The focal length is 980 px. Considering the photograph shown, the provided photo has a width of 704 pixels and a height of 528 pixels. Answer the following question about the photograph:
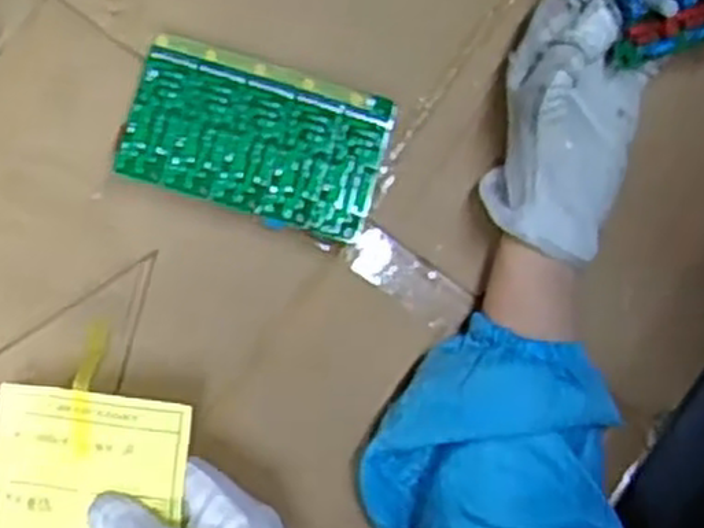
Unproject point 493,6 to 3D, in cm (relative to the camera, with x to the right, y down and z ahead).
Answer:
(7.7, -14.1, 54.1)

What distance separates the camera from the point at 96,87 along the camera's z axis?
1.702 feet

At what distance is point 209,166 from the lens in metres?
0.493

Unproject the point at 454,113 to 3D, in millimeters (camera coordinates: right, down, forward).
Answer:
(56, -82, 537)

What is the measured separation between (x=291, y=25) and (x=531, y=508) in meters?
0.283

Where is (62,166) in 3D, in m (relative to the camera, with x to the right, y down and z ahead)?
(-0.154, -0.052, 0.515)

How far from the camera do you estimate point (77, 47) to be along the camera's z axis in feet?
1.702

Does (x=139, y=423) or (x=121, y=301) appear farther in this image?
(x=121, y=301)

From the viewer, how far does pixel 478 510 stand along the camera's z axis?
46.7 cm

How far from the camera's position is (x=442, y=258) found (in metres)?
0.534

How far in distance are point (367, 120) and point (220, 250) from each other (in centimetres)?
10.3

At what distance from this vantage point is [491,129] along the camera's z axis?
0.535 m

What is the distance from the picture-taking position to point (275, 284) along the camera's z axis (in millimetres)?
518

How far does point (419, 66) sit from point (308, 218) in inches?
4.41

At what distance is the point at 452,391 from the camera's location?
472mm

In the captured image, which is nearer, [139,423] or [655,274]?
[139,423]

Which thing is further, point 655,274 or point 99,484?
point 655,274

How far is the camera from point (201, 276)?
1.693ft

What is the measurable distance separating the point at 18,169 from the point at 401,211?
20.6 cm

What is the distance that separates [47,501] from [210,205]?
170 mm

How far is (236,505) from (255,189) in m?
0.156
